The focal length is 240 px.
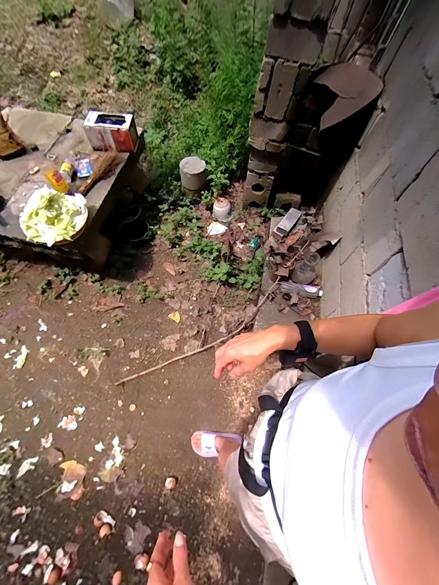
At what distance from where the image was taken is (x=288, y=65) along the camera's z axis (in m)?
1.060

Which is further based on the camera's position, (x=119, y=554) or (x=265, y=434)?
(x=119, y=554)

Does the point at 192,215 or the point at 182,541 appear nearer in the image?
the point at 182,541

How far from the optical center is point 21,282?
68.57 inches

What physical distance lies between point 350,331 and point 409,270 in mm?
430

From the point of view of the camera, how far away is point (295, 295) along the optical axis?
1367 millimetres

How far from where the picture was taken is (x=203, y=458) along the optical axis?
50.45 inches

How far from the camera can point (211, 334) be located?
1.595 m

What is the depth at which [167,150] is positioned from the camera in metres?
2.092

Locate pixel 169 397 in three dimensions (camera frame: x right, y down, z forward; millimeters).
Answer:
(-293, 620, 1418)

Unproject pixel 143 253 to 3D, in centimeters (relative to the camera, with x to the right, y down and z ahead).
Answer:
(-58.9, -30.6, 186.7)

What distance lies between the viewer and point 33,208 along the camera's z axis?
43.17 inches

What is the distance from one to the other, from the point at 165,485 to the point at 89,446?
1.502 ft

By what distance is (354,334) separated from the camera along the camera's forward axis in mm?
420

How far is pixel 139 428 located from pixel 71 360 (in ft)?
1.976

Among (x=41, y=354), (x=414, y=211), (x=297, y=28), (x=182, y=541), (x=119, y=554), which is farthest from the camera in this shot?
(x=41, y=354)

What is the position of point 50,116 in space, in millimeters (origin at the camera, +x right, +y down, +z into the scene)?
(-1138, -1183, 1612)

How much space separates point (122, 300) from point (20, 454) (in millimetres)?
978

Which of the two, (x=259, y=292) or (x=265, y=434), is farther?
(x=259, y=292)

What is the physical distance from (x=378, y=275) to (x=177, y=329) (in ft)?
3.849

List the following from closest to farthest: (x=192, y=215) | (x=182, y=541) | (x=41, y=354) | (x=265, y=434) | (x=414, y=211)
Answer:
(x=182, y=541), (x=265, y=434), (x=414, y=211), (x=41, y=354), (x=192, y=215)

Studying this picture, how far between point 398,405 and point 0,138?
6.853 feet

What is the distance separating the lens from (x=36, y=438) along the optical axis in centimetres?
130.7
